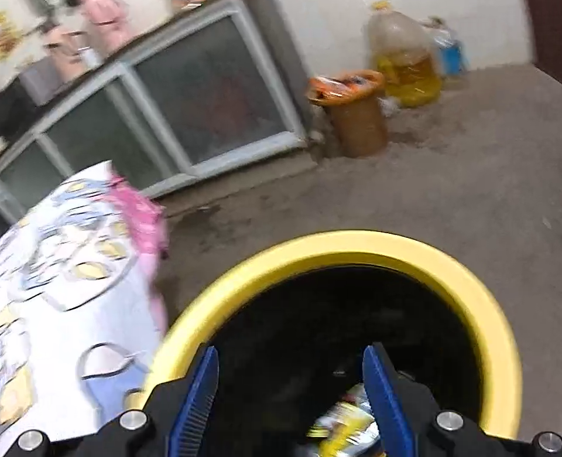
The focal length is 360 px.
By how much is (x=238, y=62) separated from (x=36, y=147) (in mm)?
1062

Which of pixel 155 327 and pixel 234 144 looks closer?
pixel 155 327

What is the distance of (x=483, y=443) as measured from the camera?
2.41 inches

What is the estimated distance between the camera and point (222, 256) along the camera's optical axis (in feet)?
3.960

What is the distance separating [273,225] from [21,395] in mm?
1009

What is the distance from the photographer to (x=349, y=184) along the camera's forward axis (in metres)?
1.217

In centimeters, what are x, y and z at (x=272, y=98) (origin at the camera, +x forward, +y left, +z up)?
(121.4, 3.1, 45.8)

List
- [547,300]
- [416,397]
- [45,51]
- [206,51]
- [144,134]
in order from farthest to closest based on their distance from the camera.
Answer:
[45,51] → [144,134] → [206,51] → [547,300] → [416,397]

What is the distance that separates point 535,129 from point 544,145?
0.347 ft

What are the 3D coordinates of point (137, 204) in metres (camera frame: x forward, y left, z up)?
(0.815, 0.342, 0.062)

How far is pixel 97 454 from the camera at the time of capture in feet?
0.199

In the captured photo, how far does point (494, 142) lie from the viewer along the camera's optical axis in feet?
3.511

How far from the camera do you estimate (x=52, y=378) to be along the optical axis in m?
0.251

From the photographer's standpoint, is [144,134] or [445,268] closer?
[445,268]

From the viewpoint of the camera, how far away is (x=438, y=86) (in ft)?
4.660

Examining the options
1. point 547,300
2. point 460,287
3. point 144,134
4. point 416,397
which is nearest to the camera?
point 416,397

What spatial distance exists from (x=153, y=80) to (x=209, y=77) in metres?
0.215

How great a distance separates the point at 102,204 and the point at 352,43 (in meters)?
1.400

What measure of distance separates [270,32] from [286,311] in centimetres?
107.5

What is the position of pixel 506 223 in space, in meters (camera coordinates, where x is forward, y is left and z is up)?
(0.815, -0.592, 0.024)

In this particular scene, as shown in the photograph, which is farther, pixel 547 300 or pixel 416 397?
pixel 547 300

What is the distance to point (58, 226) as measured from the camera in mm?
522

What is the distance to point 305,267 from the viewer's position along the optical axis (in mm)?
314
